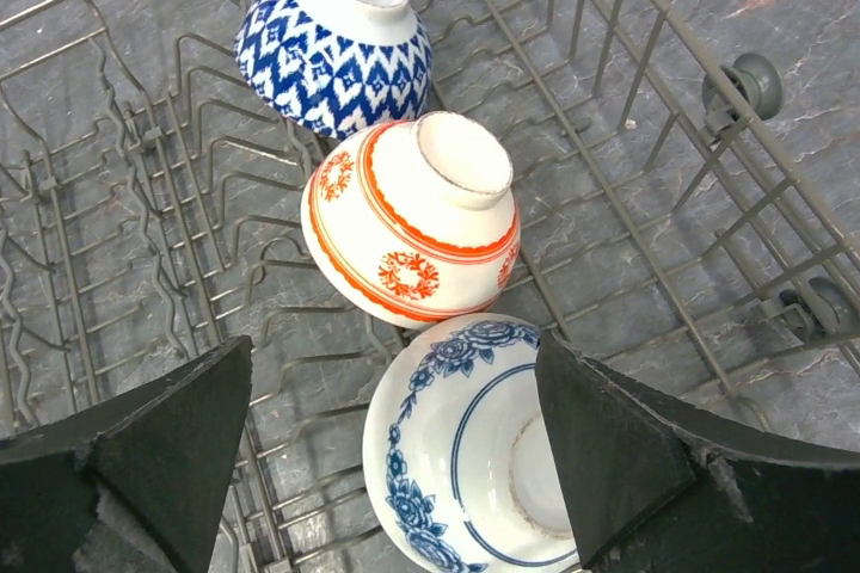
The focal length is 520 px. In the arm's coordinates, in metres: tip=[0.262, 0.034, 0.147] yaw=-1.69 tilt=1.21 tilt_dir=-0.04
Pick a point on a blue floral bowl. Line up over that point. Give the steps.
Blue floral bowl: pixel (332, 56)
Where the gripper would land: (423, 374)
Error right in the image ≈ -0.041 m
Error up in the image ≈ 0.154 m
Image right, in the arm's axes = (cos(yaw), sin(yaw)) = (cos(-1.69), sin(-1.69)) = (-0.119, -0.993)
Image up, in the arm's axes = (-sin(yaw), cos(yaw)) = (0.993, -0.119)
Move = error right × image right + error up × image up = -0.041 × (-0.119, -0.993) + 0.154 × (0.993, -0.119) = (0.158, 0.022) m
Target = tip + move = (0.262, 0.034) + (0.158, 0.022) = (0.420, 0.056) m
Length of the move = √(0.158² + 0.022²) = 0.160 m
Already lined up (within 0.02 m)? 0.160 ≥ 0.02, so no
